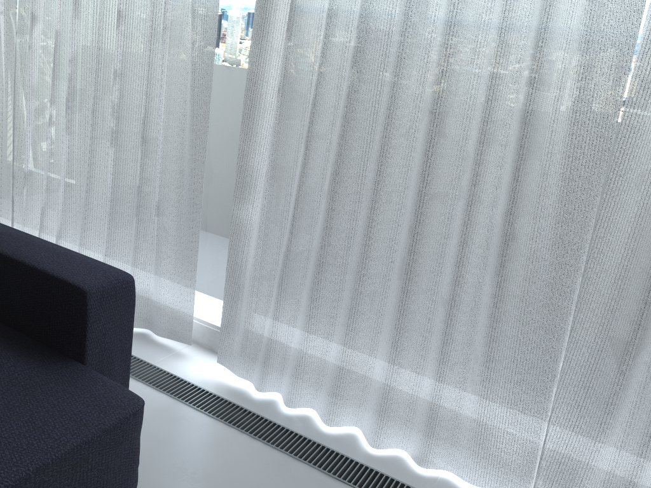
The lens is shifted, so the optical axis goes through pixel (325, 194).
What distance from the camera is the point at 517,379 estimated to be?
1564mm

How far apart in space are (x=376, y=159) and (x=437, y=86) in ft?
0.94

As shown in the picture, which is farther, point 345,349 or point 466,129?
point 345,349

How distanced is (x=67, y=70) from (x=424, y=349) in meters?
1.84

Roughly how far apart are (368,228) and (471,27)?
0.64 meters

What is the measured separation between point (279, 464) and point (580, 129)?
49.2 inches

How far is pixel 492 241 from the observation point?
1.56 metres

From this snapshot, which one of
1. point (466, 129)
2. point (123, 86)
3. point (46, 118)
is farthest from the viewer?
point (46, 118)

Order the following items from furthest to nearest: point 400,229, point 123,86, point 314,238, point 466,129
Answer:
point 123,86
point 314,238
point 400,229
point 466,129

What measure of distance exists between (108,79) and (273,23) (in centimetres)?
85

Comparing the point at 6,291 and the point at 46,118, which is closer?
the point at 6,291

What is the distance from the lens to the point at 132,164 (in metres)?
2.26

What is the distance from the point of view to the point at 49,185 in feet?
8.11

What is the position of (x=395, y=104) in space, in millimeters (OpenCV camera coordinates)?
(203, -258, 1620)

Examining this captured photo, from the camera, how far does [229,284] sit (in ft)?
6.56

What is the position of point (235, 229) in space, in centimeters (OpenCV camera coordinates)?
(-31, 12, 196)

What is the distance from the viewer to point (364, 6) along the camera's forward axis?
5.24ft

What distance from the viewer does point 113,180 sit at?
7.35ft

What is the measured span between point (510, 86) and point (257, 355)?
1.24 meters

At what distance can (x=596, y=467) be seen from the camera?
1.47 meters

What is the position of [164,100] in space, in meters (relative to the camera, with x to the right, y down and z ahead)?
(-0.59, -0.34, 2.06)

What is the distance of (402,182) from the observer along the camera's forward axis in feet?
5.53

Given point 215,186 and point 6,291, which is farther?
point 215,186
